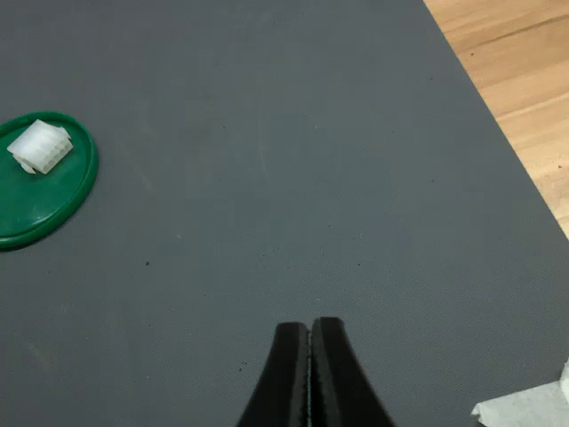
Operator: What's the camera depth reading for the green lid seen at (36, 209) (metres)?
Robot: around 0.294 metres
Operator: Pixel (296, 246) is how far from the camera (metres)?
Robot: around 0.256 metres
Operator: What's the z-distance of the white terminal seen at (40, 146) from the camera (metres)?
Robot: around 0.301 metres
Operator: Looking at this photo, is pixel (252, 89) or pixel (555, 148) farther from where the picture was taken?
Robot: pixel (252, 89)
Operator: I need to know which of pixel (65, 124) and pixel (284, 377) is farther from the camera.
Robot: pixel (65, 124)
